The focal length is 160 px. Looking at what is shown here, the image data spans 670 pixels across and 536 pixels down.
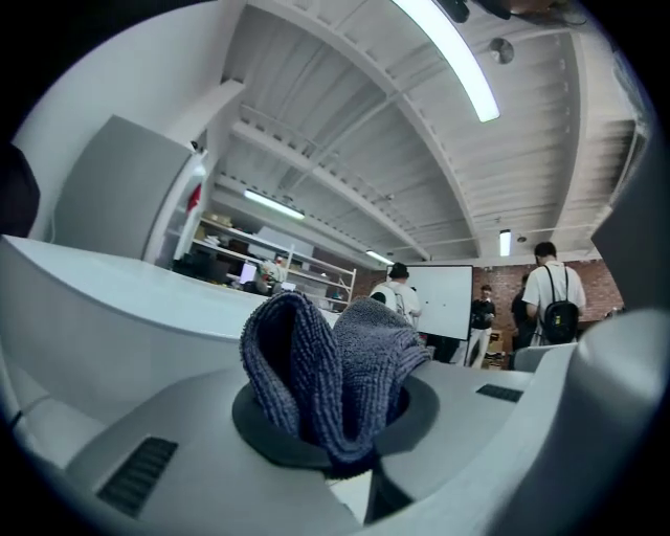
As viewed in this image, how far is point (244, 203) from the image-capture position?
3210mm

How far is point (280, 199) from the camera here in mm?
3399

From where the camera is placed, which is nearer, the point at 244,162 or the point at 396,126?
the point at 396,126

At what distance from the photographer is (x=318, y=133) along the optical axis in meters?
1.67

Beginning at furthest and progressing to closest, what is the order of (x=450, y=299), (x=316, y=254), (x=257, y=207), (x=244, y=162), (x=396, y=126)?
(x=316, y=254)
(x=257, y=207)
(x=244, y=162)
(x=450, y=299)
(x=396, y=126)

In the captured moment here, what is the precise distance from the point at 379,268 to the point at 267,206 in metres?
3.94

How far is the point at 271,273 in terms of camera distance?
1.70m

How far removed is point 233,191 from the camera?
300.8cm

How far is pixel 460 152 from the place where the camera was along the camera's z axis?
4.557 ft

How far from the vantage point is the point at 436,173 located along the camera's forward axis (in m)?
1.84

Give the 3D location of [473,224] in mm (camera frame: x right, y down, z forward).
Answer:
(2579, -773, 2302)

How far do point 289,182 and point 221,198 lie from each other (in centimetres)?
162.4

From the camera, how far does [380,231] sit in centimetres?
400.5

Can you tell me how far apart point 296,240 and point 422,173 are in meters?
3.45

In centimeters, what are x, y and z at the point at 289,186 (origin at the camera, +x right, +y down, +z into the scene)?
(-88.2, -159.1, 289.9)

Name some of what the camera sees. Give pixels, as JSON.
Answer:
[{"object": "cloth", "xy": [330, 372]}]

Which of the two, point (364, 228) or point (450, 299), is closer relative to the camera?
point (450, 299)

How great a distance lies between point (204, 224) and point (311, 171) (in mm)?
2346
